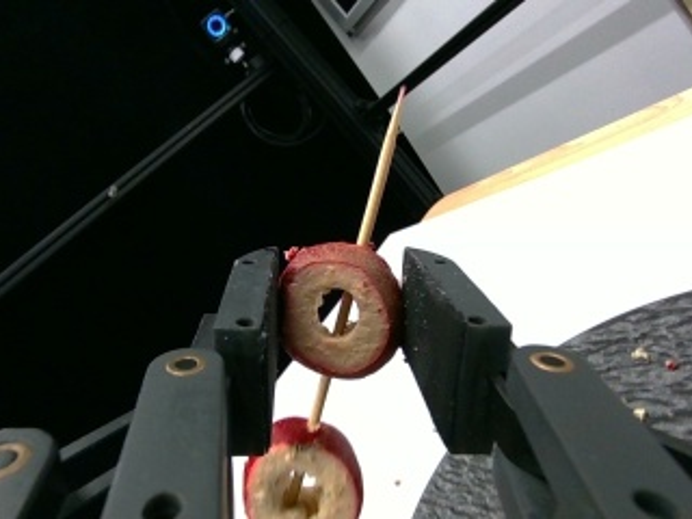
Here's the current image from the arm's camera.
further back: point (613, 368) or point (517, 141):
point (517, 141)
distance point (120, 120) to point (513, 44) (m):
1.1
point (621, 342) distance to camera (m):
0.2
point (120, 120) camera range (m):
1.2
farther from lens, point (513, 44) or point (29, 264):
point (513, 44)
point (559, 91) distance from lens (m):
1.4
